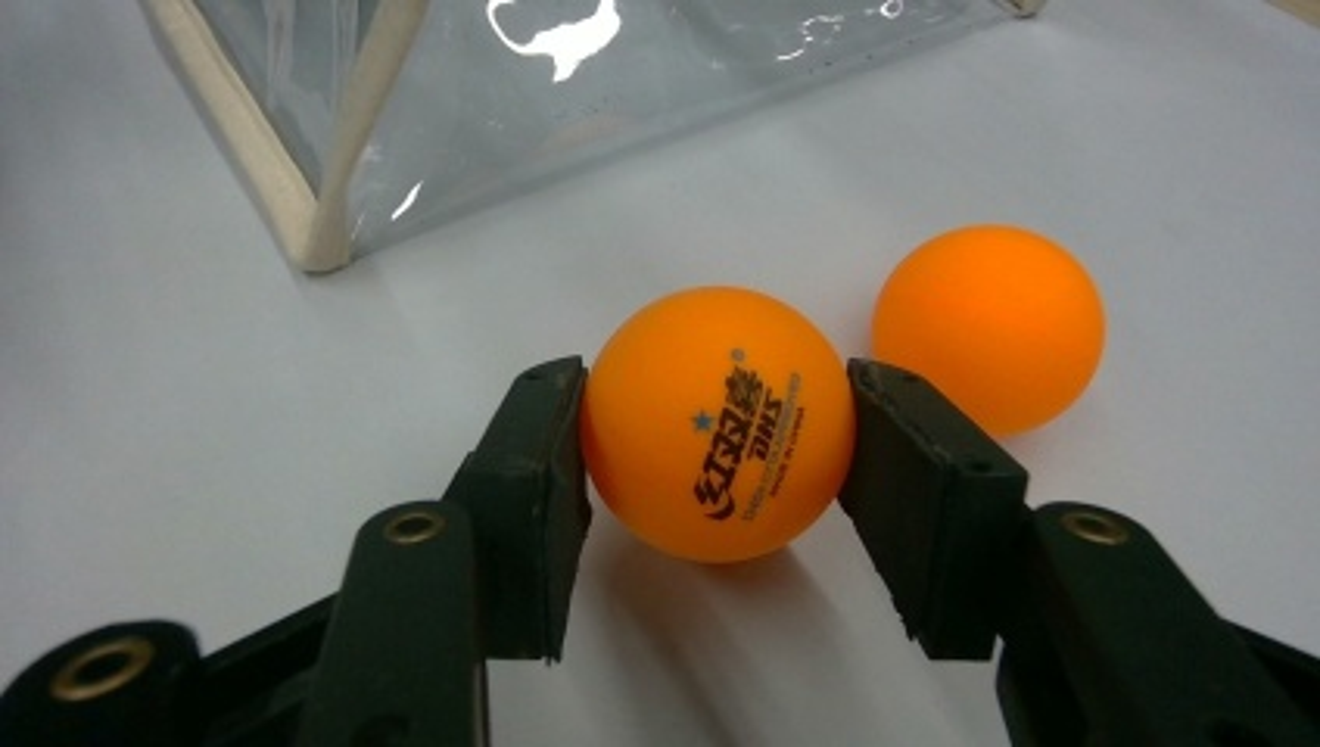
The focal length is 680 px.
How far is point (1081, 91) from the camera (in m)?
0.21
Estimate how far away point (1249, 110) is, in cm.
20.8
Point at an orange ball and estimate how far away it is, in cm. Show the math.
Location: (988, 319)
Opposite edges: (904, 260), (1089, 381)
Size in pixels = √((1089 − 904)² + (381 − 260)²) = 221 px
Physical size ≈ 3.8 cm
Depth = focal length × physical size / size in pixels = 680 × 3.8 / 221 = 11.7 cm
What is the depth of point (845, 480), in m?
0.09
